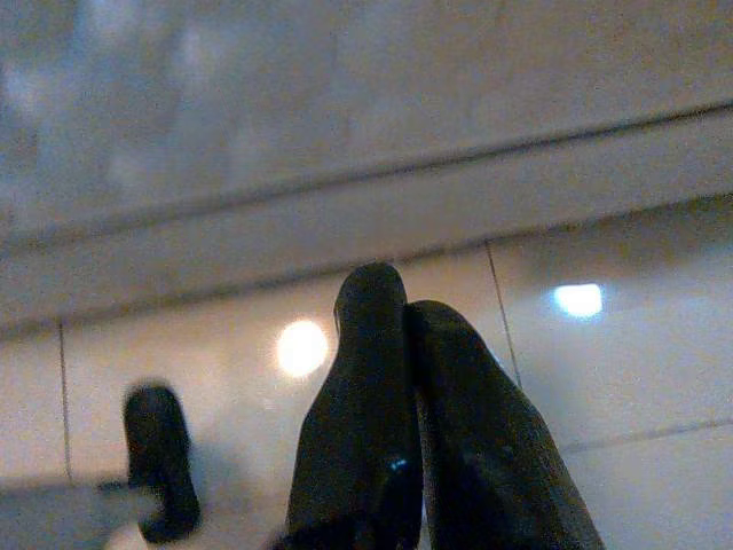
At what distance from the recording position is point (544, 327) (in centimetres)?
58.9

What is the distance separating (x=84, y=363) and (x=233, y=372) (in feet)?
0.646

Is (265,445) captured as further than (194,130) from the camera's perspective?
Yes

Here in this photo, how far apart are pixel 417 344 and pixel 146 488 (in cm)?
56.5

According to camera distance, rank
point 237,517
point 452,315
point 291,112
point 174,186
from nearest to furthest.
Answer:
1. point 452,315
2. point 291,112
3. point 174,186
4. point 237,517

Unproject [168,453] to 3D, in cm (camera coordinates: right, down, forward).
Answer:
(-22.6, 20.8, 53.9)

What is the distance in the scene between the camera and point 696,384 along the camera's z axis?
57.7 centimetres

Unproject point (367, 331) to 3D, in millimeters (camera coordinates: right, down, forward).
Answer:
(0, 10, 76)

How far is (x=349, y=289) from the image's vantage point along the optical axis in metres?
0.095

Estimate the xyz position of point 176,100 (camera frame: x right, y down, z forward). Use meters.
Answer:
(-0.078, -0.072, 0.193)

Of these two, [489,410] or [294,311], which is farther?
[294,311]

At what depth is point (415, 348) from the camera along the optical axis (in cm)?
7.8

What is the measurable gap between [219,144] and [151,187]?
0.058 meters

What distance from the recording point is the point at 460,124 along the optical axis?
0.803 ft

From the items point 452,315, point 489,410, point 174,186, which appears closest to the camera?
point 489,410

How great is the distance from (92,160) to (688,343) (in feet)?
2.179

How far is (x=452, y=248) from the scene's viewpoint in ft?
1.962

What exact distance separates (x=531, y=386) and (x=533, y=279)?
0.135 metres

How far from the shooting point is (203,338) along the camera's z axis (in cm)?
59.5

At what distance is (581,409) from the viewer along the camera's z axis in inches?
22.82

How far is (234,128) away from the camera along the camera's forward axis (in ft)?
0.713

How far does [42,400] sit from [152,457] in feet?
0.613

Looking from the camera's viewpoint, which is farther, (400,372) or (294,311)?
(294,311)
